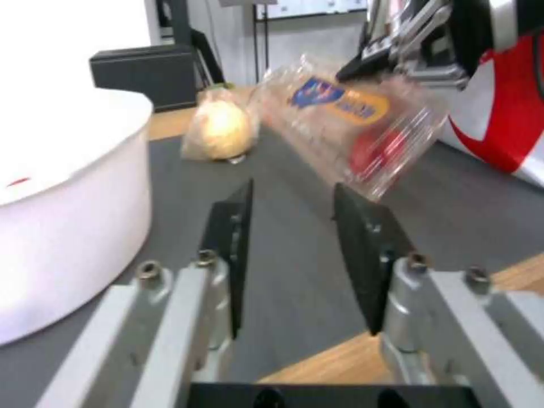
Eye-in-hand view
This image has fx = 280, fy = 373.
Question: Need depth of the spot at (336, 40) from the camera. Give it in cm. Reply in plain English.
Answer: The estimated depth of the spot at (336, 40) from the camera is 349.1cm.

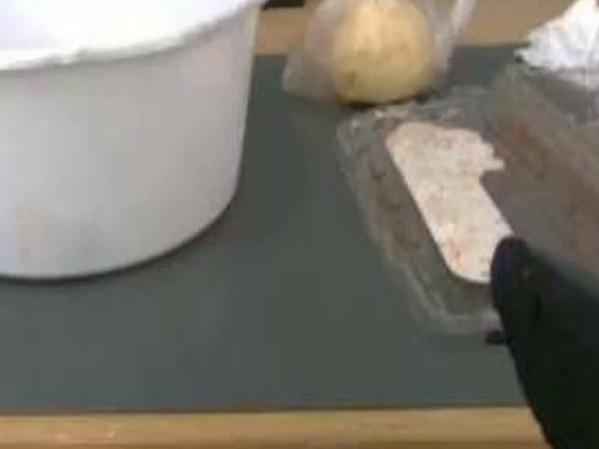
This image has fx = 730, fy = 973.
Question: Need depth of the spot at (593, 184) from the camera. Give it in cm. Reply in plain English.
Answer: The estimated depth of the spot at (593, 184) from the camera is 37.7cm.

